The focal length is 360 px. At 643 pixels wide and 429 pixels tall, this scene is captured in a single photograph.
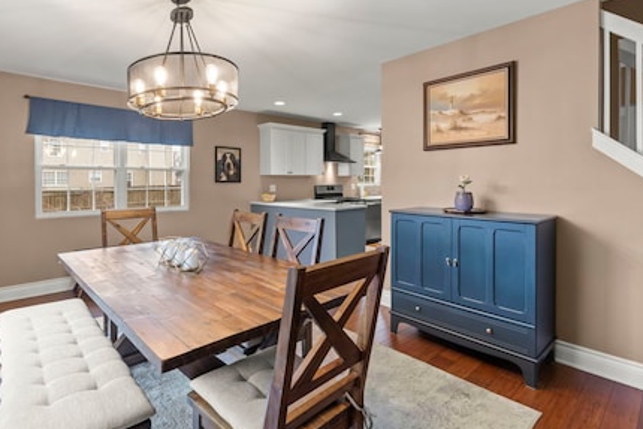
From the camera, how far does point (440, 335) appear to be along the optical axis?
281cm

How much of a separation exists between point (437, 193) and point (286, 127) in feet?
10.6

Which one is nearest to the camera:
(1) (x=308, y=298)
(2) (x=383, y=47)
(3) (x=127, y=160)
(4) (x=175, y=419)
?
(1) (x=308, y=298)

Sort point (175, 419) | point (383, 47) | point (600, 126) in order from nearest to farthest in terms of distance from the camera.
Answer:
1. point (175, 419)
2. point (600, 126)
3. point (383, 47)

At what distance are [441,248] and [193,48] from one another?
2543mm

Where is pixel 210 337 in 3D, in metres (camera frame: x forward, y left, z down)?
(1.26, 0.39, 0.42)

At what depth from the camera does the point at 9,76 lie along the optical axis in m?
3.35

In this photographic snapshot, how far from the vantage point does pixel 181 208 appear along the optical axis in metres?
4.81

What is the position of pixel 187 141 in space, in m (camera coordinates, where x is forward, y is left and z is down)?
(4.70, 1.84, -1.01)

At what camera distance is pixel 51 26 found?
2380mm

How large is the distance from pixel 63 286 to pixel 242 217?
2.58m

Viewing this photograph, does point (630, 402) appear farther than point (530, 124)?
No

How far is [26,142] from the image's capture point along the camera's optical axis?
11.6ft

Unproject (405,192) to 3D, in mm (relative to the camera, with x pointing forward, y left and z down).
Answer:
(3461, -775, -231)

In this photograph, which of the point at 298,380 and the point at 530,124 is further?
the point at 530,124

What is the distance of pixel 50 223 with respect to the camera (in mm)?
3781

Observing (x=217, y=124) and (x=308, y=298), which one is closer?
(x=308, y=298)

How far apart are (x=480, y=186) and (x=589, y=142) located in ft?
2.46

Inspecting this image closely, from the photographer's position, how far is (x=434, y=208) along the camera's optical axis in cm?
320

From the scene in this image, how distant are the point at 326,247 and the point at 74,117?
11.1 ft

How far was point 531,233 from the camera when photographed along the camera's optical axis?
234 cm

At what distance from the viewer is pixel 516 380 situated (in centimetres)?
248

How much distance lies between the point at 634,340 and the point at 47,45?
15.6 ft
